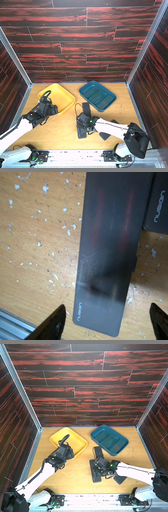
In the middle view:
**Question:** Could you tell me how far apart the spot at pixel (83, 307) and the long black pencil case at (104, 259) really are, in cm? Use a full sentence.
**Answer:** The segment joining the spot at pixel (83, 307) and the long black pencil case at (104, 259) has a length of 7.0 centimeters.

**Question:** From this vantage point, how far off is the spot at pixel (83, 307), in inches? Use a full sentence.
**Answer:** The distance between the lens and the spot at pixel (83, 307) is 5.1 inches.

